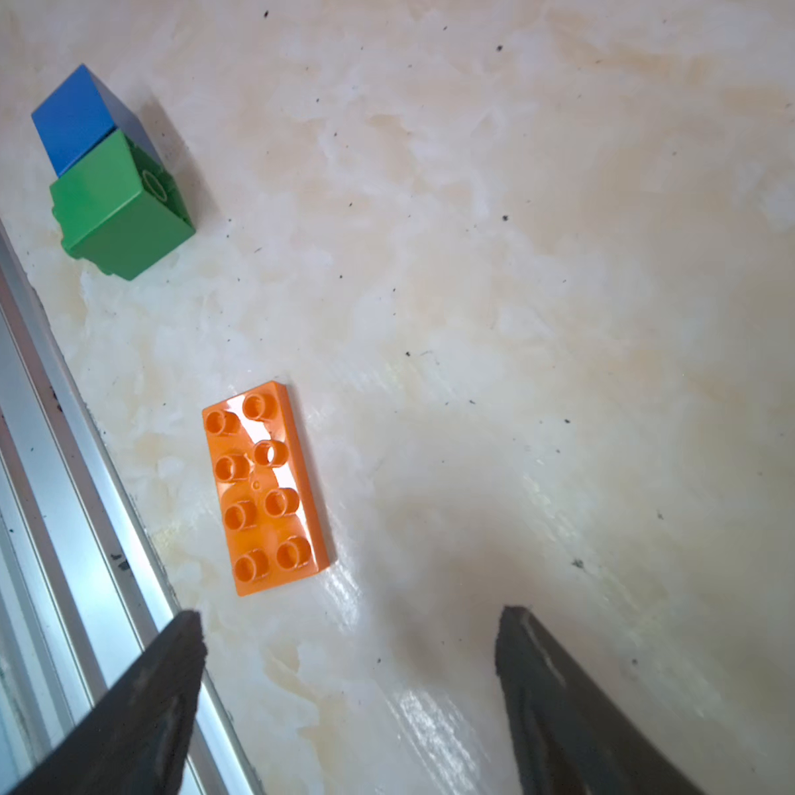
For the fingers to point straight at the blue lego brick located at (80,114), how much horizontal and vertical travel is needed? I need it in cm.
left: 11.1 centimetres, then up: 9.9 centimetres
Project the fingertip-to-blue lego brick located at (80,114) vector onto the approach axis: how long is it? I need it in cm.
approx. 14.5 centimetres
What is the fingertip distance to the orange brick located at (274,536)? I need it in cm.
approx. 6.2 centimetres
